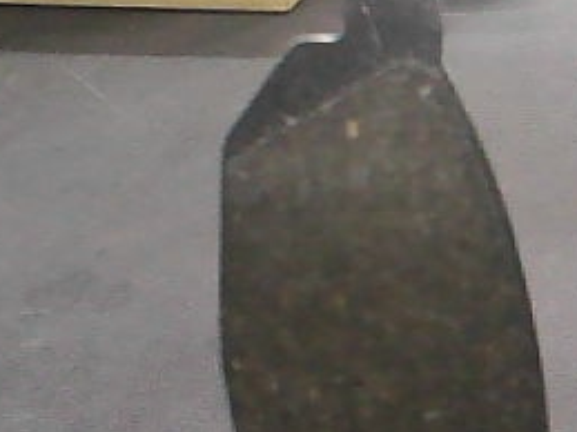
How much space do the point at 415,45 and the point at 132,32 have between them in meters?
0.994

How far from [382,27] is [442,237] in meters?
0.026

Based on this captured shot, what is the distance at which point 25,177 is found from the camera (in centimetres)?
83.1

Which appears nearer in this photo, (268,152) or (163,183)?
(268,152)

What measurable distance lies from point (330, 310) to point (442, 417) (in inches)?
0.70

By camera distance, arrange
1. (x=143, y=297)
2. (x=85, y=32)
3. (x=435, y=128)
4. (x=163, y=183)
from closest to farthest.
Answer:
1. (x=435, y=128)
2. (x=143, y=297)
3. (x=163, y=183)
4. (x=85, y=32)

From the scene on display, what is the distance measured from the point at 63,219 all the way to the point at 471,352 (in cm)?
66.1

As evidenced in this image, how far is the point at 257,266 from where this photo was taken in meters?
0.126

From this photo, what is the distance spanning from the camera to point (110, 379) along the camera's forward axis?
1.945 feet

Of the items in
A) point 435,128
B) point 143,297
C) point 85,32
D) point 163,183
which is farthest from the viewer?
point 85,32

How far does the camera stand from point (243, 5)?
1.103m

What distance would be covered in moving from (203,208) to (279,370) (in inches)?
24.71

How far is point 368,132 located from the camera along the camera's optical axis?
12.6cm

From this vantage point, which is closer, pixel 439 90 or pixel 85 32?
pixel 439 90

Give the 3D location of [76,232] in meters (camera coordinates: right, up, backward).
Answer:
(-0.139, -0.012, -0.744)

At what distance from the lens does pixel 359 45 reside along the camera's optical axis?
0.428 feet

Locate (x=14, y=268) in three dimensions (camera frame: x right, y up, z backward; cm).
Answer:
(-17.1, -3.4, -71.3)

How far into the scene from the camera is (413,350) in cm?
12.5

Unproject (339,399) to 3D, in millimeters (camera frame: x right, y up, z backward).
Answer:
(6, -21, -126)

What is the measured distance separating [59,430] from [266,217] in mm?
462

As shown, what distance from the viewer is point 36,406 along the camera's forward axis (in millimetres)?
580

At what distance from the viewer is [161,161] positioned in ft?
2.716
